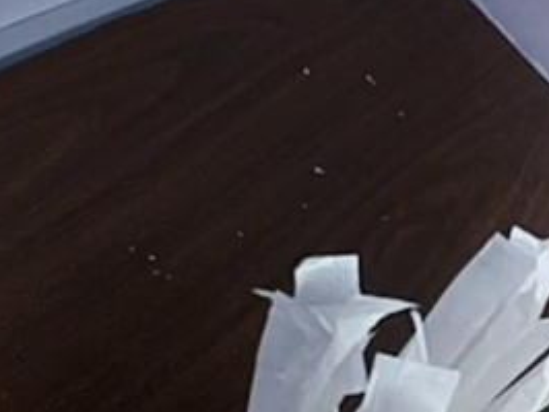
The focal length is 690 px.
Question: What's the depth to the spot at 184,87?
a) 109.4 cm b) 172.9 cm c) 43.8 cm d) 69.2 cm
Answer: c

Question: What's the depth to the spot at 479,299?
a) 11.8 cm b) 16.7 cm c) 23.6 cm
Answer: b

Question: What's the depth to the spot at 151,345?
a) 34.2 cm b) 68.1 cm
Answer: a

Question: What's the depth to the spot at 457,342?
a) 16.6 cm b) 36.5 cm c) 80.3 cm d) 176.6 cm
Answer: a

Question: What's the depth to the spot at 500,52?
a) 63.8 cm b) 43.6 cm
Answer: a

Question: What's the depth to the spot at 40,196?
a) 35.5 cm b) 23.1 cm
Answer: a

